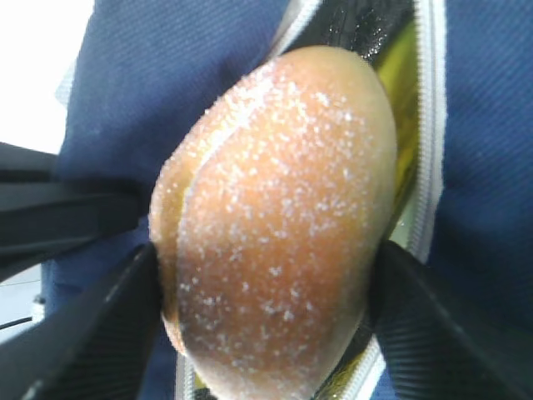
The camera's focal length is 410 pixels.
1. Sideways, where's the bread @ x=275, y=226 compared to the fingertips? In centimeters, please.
0.2 cm right
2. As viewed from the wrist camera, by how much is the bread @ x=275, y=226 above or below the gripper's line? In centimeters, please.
2.7 cm up
